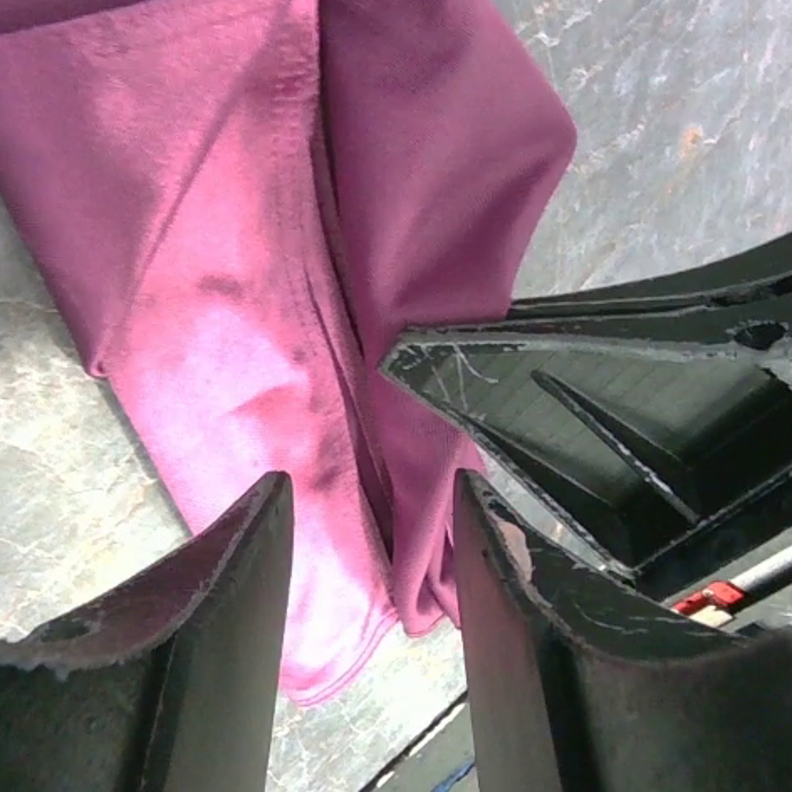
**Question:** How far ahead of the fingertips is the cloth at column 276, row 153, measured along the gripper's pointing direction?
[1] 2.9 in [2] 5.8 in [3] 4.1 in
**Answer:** 1

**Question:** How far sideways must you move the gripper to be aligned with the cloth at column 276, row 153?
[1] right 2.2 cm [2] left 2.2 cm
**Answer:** 2

